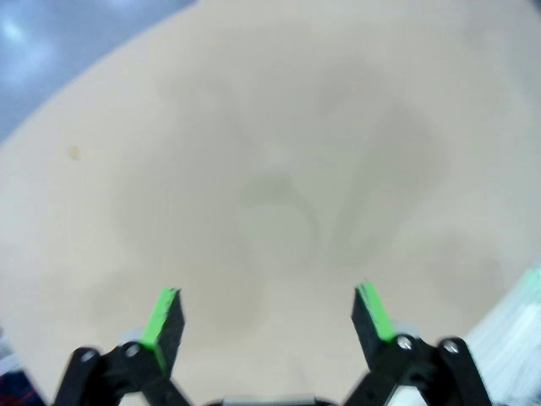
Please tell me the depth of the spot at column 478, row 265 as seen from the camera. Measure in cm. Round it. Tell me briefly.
The depth is 35cm.
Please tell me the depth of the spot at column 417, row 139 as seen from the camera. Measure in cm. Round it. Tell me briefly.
The depth is 35cm.
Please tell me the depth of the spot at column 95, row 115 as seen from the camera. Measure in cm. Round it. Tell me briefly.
The depth is 33cm.
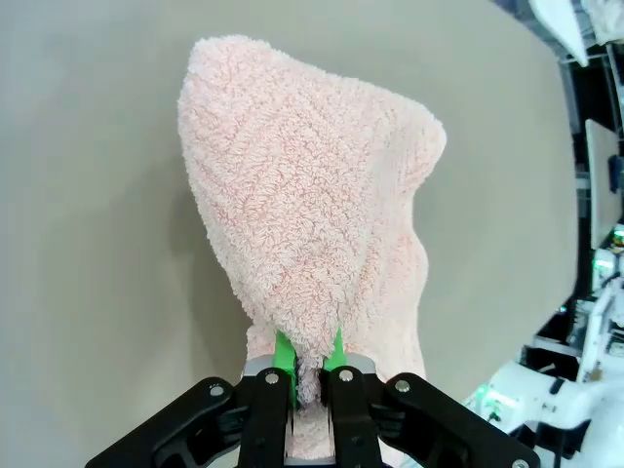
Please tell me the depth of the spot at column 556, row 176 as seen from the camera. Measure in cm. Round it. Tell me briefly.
The depth is 58cm.
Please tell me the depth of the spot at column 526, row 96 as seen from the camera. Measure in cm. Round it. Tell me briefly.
The depth is 49cm.
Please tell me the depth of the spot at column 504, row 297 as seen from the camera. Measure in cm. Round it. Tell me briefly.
The depth is 46cm.
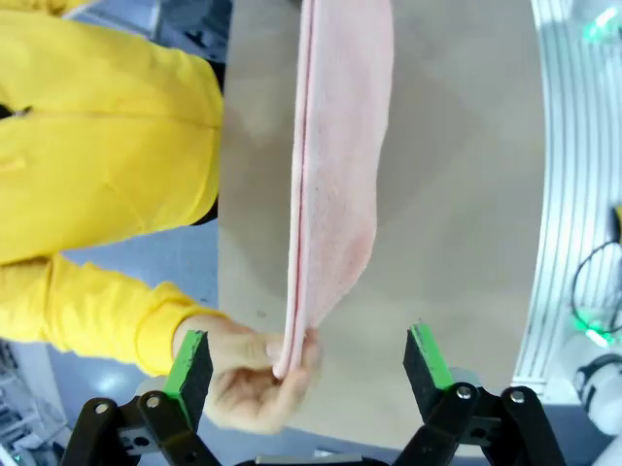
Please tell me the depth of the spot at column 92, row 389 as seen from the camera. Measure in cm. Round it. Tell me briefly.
The depth is 237cm.
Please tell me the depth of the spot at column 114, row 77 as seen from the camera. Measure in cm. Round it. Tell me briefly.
The depth is 42cm.
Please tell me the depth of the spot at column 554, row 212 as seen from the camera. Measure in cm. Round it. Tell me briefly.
The depth is 60cm.
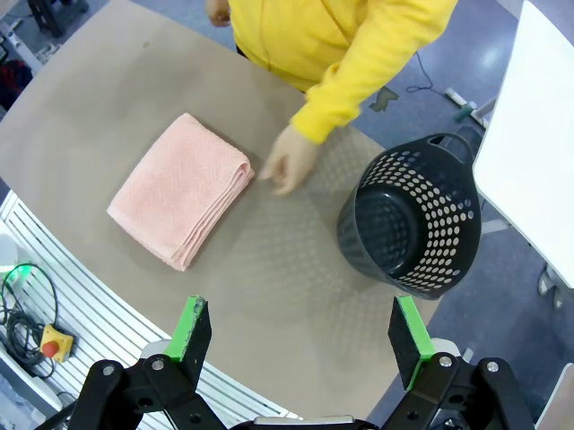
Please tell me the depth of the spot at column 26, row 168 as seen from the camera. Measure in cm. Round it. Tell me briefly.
The depth is 61cm.
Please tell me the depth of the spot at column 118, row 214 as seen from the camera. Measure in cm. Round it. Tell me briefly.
The depth is 56cm.
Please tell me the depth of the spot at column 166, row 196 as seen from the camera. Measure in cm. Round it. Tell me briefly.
The depth is 58cm.
